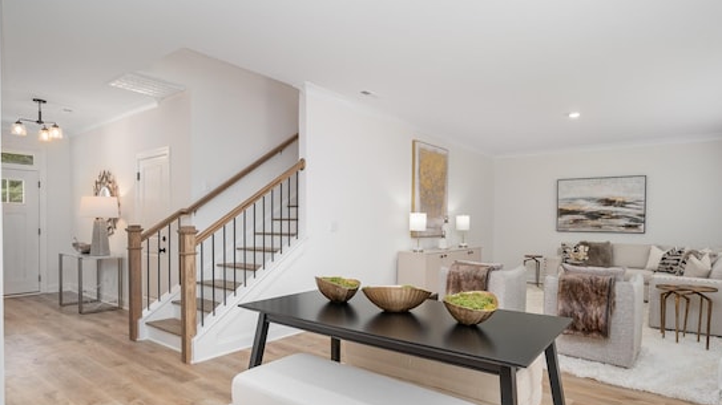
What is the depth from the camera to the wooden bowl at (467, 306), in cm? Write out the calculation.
Opposite edges: (446, 309), (498, 303)
Actual size across the view ≈ 24.2 cm
Size in pixels = √((498 - 446)² + (309 - 303)²) = 52 px
Focal length ≈ 410 px
Depth = focal length · actual size / size in pixels = 410 · 24.2 / 52 = 190.8 cm
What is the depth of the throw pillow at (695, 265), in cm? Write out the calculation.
Opposite edges: (684, 267), (711, 267)
Actual size across the view ≈ 31.6 cm
Size in pixels = 711 - 684 = 27 px
Depth = focal length · actual size / size in pixels = 410 · 31.6 / 27 = 479.9 cm
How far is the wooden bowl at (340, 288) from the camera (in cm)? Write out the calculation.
Opposite edges: (316, 285), (360, 285)
Actual size across the view ≈ 25.0 cm
Size in pixels = 360 - 316 = 44 px
Depth = focal length · actual size / size in pixels = 410 · 25.0 / 44 = 233.0 cm
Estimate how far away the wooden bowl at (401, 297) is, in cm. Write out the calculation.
Opposite edges: (365, 296), (432, 294)
Actual size across the view ≈ 34.6 cm
Size in pixels = √((432 - 365)² + (296 - 294)²) = 67 px
Depth = focal length · actual size / size in pixels = 410 · 34.6 / 67 = 211.7 cm
